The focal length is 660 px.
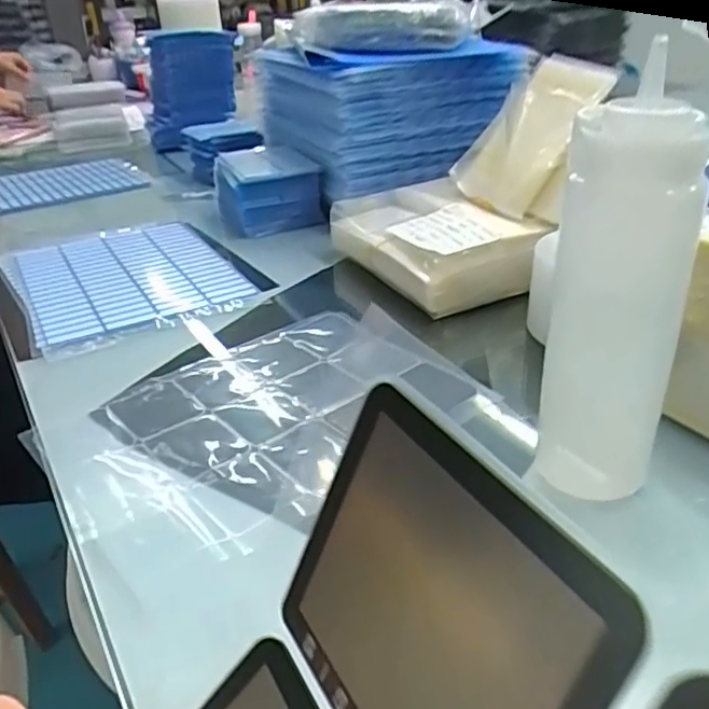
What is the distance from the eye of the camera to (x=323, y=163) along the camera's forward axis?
2.437ft

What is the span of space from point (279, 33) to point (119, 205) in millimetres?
436

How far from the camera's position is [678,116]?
28.6 centimetres

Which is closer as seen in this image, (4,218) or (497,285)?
(497,285)

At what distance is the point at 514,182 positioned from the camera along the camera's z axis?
1.960ft

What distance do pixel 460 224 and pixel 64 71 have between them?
1.750 metres

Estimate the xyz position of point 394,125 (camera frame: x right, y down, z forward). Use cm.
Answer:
(4.4, -25.0, 72.3)

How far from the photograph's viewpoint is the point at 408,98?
2.305 feet

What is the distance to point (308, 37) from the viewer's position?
0.731 metres

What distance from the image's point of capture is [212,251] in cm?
76.0

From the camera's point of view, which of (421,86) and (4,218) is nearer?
(421,86)

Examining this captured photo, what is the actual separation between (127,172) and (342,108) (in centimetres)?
46.7

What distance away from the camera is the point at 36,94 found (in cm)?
159.6

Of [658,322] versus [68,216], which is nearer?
[658,322]

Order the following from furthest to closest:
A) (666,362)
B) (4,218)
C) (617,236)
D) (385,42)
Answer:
(4,218) > (385,42) > (666,362) > (617,236)

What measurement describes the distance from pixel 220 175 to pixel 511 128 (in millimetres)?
381

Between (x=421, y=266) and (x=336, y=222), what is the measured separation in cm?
17.9

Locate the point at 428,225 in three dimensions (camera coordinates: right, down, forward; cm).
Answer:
(7.0, -12.2, 62.7)

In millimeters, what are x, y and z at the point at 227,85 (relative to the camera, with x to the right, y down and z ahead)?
(-220, -466, 1147)

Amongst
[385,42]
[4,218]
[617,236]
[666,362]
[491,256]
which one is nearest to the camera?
[617,236]

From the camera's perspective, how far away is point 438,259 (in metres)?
0.554

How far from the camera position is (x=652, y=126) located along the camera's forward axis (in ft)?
0.947

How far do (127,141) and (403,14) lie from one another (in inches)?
31.75
